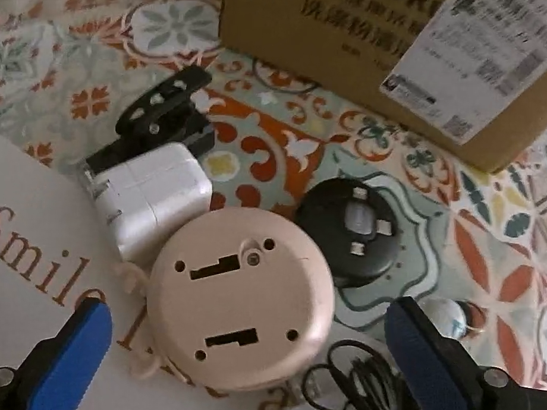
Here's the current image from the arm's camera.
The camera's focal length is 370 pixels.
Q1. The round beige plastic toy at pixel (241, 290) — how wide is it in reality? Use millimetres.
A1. 69 mm.

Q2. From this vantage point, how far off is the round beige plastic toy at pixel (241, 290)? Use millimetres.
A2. 126 mm.

